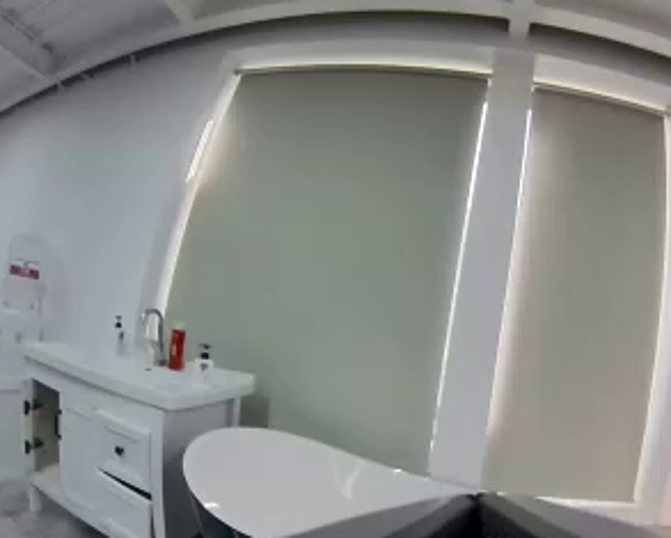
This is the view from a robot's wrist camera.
[request] closer to camera: the spot at x=507, y=376 or the spot at x=280, y=406?
[reply] The spot at x=507, y=376 is nearer.
[request] What's the camera depth reading for the spot at x=461, y=438?
[reply] Roughly 3.8 ft from the viewpoint.
[request] How far away does the spot at x=514, y=46 sit from the point where this was shot?
[reply] About 4.8 ft from the camera.
[request] camera to the spot at x=527, y=378 distance pls
[reply] I'd estimate 4.0 ft.
[request] Quick one: depth of the spot at x=591, y=310?
[reply] Around 3.9 ft.
[request] Please estimate how far the spot at x=656, y=154 lies from the spot at x=461, y=438.
[reply] Roughly 5.7 ft.
